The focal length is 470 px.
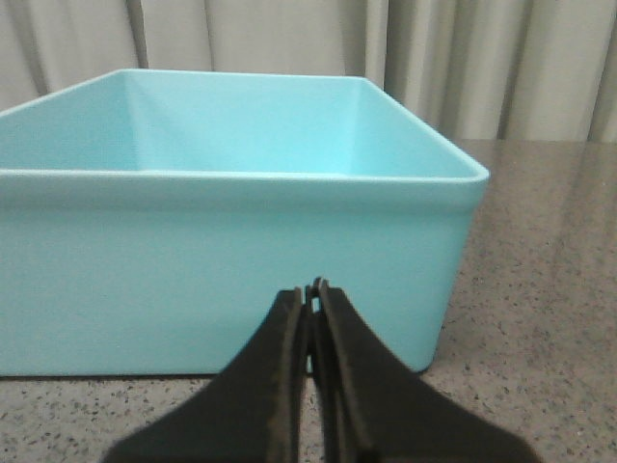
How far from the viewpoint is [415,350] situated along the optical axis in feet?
0.730

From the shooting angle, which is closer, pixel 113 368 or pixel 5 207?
pixel 5 207

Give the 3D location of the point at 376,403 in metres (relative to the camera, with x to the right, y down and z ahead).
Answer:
(0.010, 0.028, 0.068)

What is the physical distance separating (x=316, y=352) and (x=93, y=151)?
330mm

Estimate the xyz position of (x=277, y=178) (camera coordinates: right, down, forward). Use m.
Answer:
(-0.012, -0.012, 0.179)

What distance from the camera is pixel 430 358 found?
231 mm

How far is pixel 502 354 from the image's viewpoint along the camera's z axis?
0.817ft

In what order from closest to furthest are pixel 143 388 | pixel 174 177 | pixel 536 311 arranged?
pixel 174 177
pixel 143 388
pixel 536 311

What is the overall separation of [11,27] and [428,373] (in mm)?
652

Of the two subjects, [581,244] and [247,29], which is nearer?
[581,244]

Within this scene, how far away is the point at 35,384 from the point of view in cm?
21.6

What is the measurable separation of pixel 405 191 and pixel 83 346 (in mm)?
155

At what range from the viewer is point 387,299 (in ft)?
0.681

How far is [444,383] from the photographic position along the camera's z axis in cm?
22.8

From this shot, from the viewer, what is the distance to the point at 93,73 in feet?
2.030

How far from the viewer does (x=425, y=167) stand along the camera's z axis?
26.1cm

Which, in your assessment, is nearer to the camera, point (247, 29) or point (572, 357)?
point (572, 357)

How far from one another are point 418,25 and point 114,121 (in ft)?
1.384

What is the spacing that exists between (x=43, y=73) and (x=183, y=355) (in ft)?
1.890

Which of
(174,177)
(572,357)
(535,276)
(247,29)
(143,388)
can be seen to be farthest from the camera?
(247,29)

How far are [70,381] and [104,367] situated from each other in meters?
0.018

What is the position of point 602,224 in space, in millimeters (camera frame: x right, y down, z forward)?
(254, 12, 413)

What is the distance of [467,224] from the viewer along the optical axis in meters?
0.195
